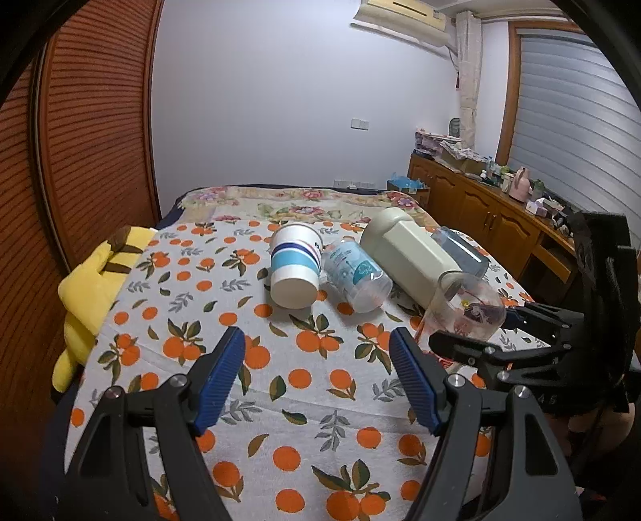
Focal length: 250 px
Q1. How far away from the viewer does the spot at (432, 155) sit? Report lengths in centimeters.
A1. About 191.0cm

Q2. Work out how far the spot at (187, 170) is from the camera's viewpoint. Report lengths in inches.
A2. About 73.0in

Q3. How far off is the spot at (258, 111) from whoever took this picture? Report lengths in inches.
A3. About 67.4in

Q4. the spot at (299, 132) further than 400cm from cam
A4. No

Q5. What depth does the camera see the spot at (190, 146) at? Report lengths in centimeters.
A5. About 174.0cm

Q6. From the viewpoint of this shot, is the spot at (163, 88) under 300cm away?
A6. Yes

